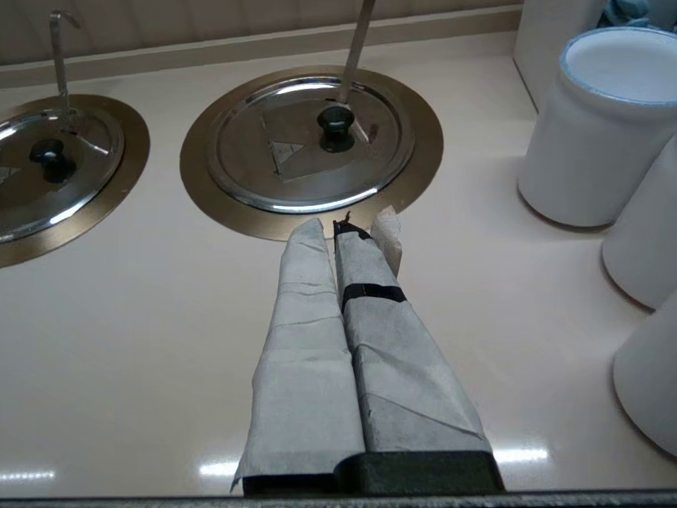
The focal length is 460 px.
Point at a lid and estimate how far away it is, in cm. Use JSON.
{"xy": [281, 164], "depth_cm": 49.2}
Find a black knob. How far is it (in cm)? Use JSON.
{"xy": [45, 154], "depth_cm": 49.9}
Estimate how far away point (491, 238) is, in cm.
40.6
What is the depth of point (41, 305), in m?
0.40
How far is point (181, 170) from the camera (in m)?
0.50
